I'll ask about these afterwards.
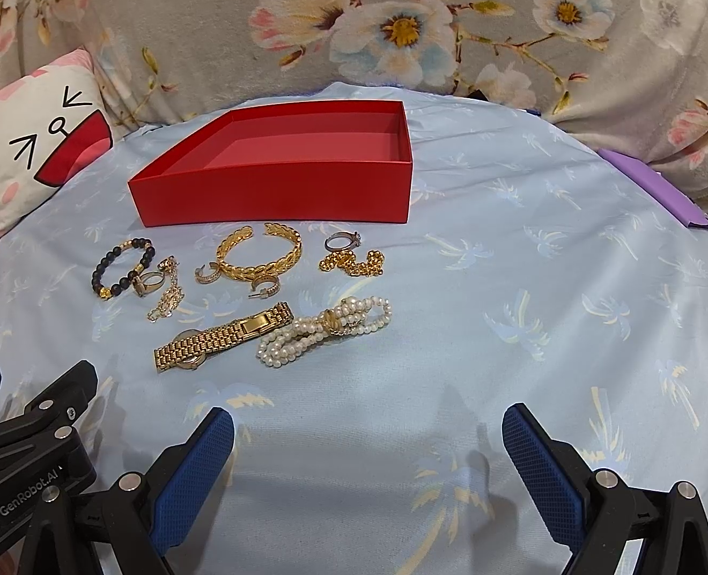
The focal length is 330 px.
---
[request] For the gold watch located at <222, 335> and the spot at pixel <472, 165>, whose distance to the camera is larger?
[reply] spot at pixel <472, 165>
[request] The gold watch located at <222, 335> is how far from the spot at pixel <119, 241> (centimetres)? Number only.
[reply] 18.9
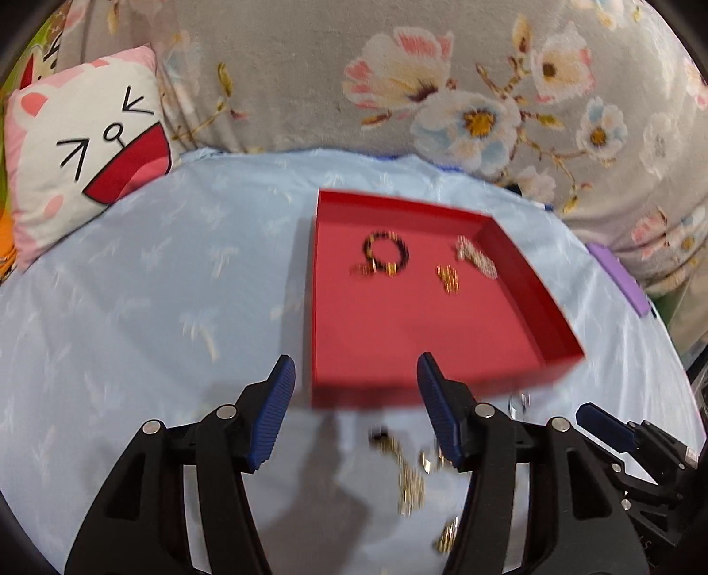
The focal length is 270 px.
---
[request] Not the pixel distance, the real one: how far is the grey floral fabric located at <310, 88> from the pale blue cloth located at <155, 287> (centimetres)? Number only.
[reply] 40.4
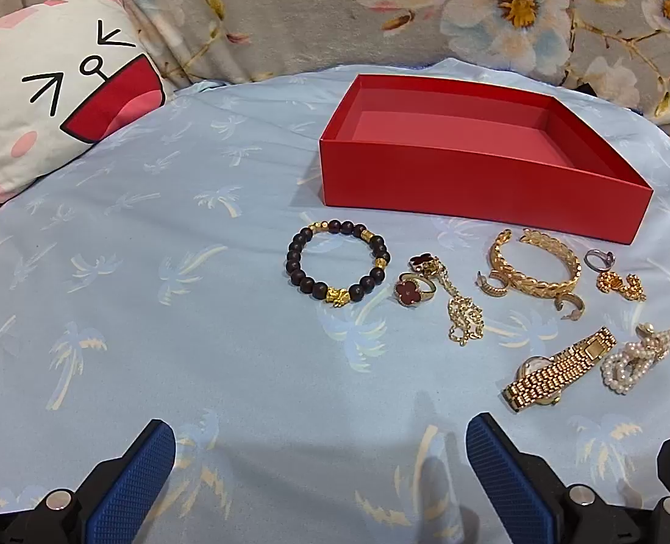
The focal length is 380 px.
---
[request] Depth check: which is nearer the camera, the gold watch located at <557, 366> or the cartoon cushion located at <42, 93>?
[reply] gold watch
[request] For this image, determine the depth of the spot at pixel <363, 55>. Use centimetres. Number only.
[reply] 55.2
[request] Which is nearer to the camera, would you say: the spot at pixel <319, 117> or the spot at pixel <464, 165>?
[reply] spot at pixel <464, 165>
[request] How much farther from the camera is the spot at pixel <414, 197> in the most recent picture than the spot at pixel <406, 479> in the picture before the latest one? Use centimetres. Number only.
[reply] 9.9
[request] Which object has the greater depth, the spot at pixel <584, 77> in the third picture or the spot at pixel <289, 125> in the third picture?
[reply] spot at pixel <584, 77> in the third picture
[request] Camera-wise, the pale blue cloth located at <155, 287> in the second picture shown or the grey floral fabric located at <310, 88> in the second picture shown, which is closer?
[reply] pale blue cloth
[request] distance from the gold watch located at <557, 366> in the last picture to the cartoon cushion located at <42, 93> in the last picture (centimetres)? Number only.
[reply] 60.4
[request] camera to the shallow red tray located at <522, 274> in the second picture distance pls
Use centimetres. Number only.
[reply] 28.0
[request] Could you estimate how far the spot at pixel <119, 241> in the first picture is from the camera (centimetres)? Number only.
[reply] 25.3
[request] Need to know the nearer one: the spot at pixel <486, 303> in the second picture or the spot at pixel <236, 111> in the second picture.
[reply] spot at pixel <486, 303> in the second picture
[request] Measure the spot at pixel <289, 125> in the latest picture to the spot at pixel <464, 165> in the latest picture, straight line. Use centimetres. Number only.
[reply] 24.6
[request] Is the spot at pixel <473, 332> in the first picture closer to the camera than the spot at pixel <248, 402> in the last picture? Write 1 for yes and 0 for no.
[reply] 0
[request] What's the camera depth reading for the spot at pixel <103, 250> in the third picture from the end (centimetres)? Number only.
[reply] 24.5
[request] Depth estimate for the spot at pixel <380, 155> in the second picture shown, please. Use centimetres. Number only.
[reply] 49.9
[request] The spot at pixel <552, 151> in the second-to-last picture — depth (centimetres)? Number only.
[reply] 42.2
